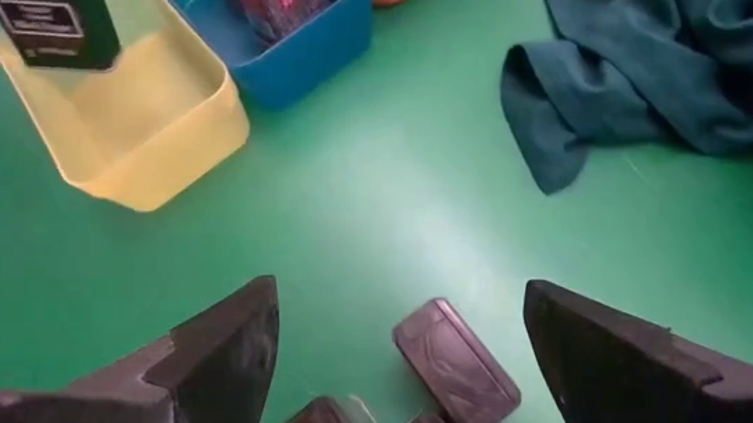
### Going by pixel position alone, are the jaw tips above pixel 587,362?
Yes.

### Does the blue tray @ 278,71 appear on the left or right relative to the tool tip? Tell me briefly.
Left, that's it.

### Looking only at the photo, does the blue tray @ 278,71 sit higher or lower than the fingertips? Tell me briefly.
The blue tray @ 278,71 is higher in the photo.

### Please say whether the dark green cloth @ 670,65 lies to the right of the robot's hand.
yes

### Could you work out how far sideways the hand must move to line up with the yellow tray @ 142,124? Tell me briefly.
Looks like 19.6 cm to the left.

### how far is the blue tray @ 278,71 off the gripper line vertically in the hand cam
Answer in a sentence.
Offset is 4.2 cm up.

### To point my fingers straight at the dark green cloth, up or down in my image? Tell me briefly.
Up in the wrist-cam view.

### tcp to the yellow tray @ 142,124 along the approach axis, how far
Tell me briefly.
Still 28.9 cm.

